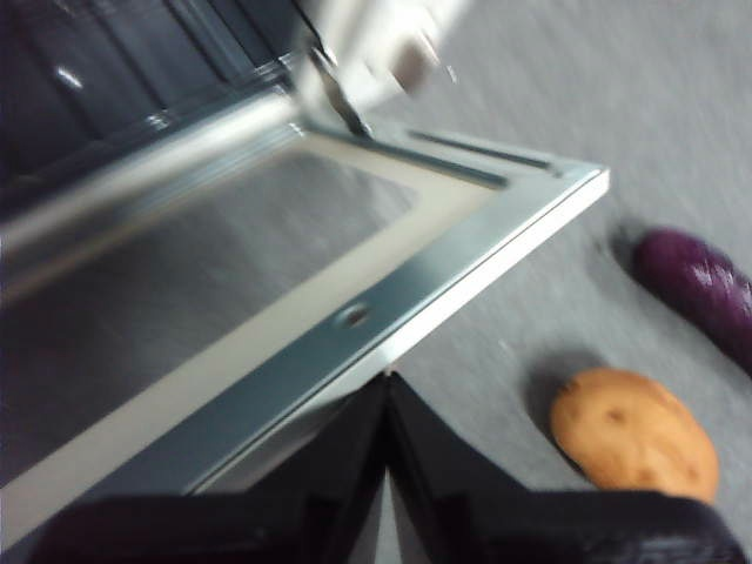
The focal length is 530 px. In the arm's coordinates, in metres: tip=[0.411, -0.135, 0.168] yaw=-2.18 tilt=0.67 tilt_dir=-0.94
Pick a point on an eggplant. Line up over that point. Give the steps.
Eggplant: at (687, 273)
Going straight down, the gripper lands at: (309, 423)
Gap right in the picture ~ 0.238 m
Gap up in the picture ~ 0.094 m
Picture right, in the arm's axes = (cos(yaw), sin(yaw)) = (cos(-2.18), sin(-2.18)) = (-0.572, -0.820)
Picture up, in the arm's axes = (-sin(yaw), cos(yaw)) = (0.820, -0.572)
Move = gap right * picture right + gap up * picture up = 0.238 * (-0.572, -0.820) + 0.094 * (0.820, -0.572) = (-0.059, -0.249) m
New position = tip + move = (0.411, -0.135) + (-0.059, -0.249) = (0.352, -0.384) m
Distance to move = sqrt((-0.059)**2 + (-0.249)**2) = 0.256 m
Already lined up (within 0.02 m)? 0.256 >= 0.02, so no
